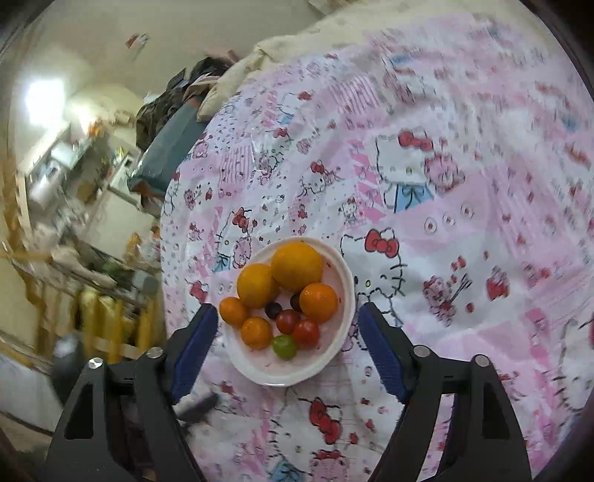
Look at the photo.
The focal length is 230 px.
The spot at (168, 254) is further than the spot at (460, 184) by how much? Tell me briefly.
Answer:
Roughly 323 mm.
Estimate the camera's range to the spot at (469, 281). Answer in a sentence.
Answer:
That's 164 mm.
If I'm looking through this camera, how far away is the spot at (431, 303)? Answer in a sentence.
Answer:
That's 186 mm.
Q: distance between the spot at (348, 233) and the spot at (469, 281)? Tell me briefly.
Answer:
Estimated: 154 mm.
Looking at this photo, would you say the spot at (137, 200) is nearer to the camera than the spot at (348, 233)? Reply YES or NO.
Answer:
NO
Checking: how far is the spot at (279, 321) from the spot at (460, 184)? Tell me briefly.
Answer:
Somewhere around 264 mm.
Estimate how far the spot at (431, 303) lies from the spot at (137, 200) in the physical scene. Answer in a sentence.
Answer:
It comes to 2834 mm.
I'd like the distance from the camera to the spot at (279, 321). Tell me briefly.
Answer:
268 mm from the camera.
